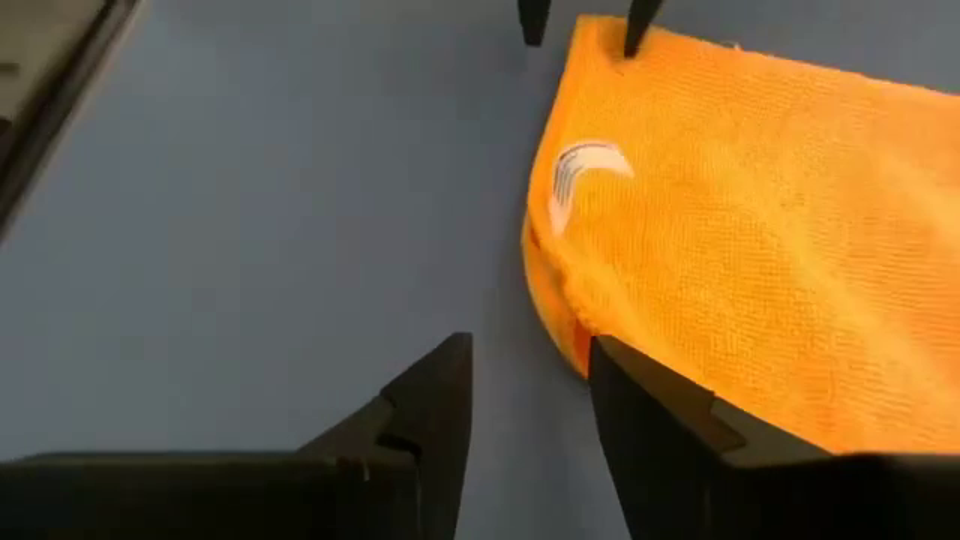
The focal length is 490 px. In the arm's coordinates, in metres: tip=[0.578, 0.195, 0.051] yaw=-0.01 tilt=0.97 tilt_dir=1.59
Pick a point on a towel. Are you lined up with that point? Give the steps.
Towel: pixel (750, 225)
Where the gripper would land if lowered straight down: (520, 419)
Gap right in the picture ≈ 0.076 m
Gap up in the picture ≈ 0.057 m
Picture right, in the arm's axes = (cos(yaw), sin(yaw)) = (cos(-0.01), sin(-0.01)) = (1.000, -0.010)
Picture up, in the arm's axes = (-sin(yaw), cos(yaw)) = (0.010, 1.000)
Move = gap right × picture right + gap up × picture up = 0.076 × (1.000, -0.010) + 0.057 × (0.010, 1.000) = (0.077, 0.056) m
Goal = tip + move = (0.578, 0.195) + (0.077, 0.056) = (0.655, 0.251) m
Distance to move = √(0.077² + 0.056²) = 0.095 m
Lined up (within 0.02 m)? 0.095 ≥ 0.02, so no
